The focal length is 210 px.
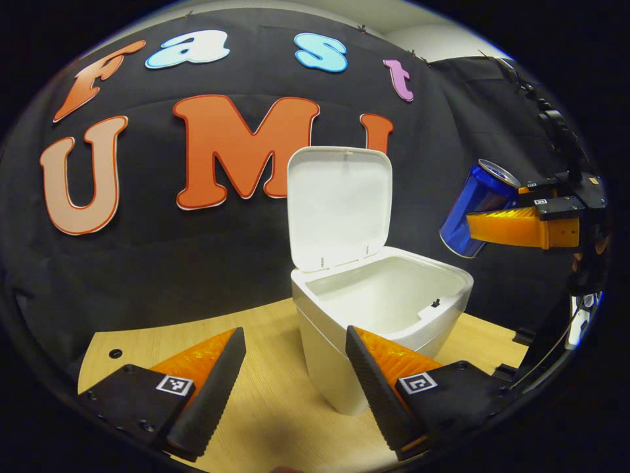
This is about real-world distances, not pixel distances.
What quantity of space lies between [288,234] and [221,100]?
17.22 inches

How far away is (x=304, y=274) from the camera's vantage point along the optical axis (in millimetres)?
294

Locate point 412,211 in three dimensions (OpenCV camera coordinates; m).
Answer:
(0.403, -0.116, 0.795)

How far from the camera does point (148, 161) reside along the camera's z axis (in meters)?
0.32

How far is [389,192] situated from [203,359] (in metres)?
0.35

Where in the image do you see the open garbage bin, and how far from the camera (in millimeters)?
[386,309], 372 millimeters

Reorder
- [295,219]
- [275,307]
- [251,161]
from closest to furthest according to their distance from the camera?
[295,219] < [251,161] < [275,307]

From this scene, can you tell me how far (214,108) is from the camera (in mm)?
352

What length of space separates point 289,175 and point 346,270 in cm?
18.1

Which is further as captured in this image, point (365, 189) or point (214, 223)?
point (214, 223)

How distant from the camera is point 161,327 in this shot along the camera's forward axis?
470 millimetres

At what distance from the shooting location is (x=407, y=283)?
0.33 meters

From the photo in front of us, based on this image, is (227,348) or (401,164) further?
(401,164)

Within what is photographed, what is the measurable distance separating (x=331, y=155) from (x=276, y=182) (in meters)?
0.26

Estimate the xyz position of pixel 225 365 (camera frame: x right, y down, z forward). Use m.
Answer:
(-0.047, 0.081, 0.087)

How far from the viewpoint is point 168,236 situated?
0.40 meters

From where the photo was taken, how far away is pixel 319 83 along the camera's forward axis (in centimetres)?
46.1

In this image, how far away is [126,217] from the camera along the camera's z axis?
32.6cm
